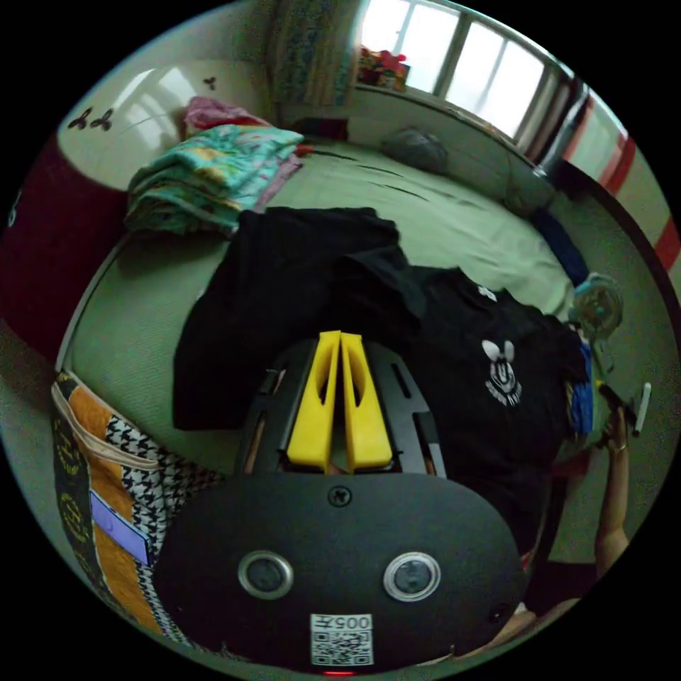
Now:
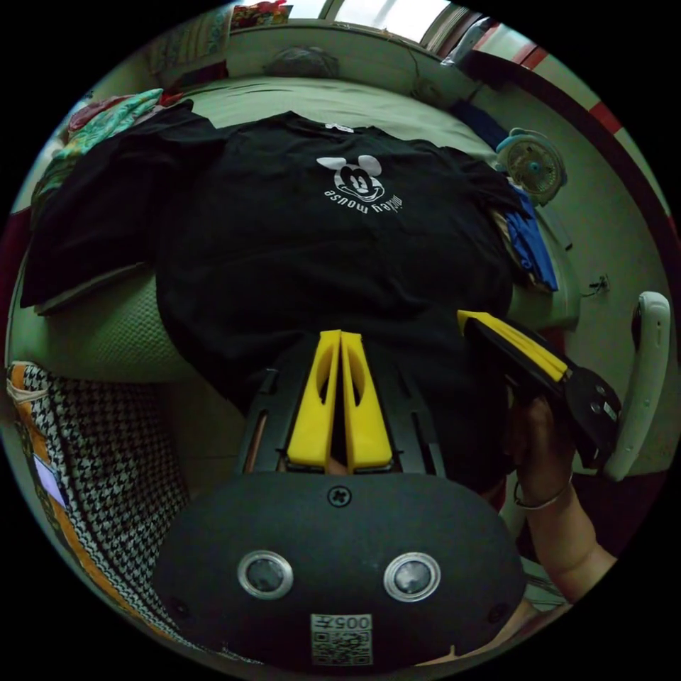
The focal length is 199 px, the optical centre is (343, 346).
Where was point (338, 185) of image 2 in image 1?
[492, 375]
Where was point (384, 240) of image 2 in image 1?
[510, 428]
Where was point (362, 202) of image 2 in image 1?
[503, 393]
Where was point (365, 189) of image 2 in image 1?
[505, 378]
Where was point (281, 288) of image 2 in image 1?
[462, 464]
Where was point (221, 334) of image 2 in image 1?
hidden
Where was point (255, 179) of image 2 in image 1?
[449, 363]
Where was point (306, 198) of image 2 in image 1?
[478, 391]
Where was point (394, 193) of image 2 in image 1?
[517, 378]
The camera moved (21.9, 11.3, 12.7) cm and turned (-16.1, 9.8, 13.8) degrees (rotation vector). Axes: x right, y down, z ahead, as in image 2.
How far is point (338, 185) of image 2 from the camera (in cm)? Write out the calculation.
Match in image 1: (492, 375)
Lens distortion: too large to triangulate
Depth ≈ 21.2 cm
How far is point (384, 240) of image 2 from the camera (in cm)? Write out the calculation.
Match in image 1: (510, 428)
Lens distortion: too large to triangulate
Depth ≈ 20.6 cm
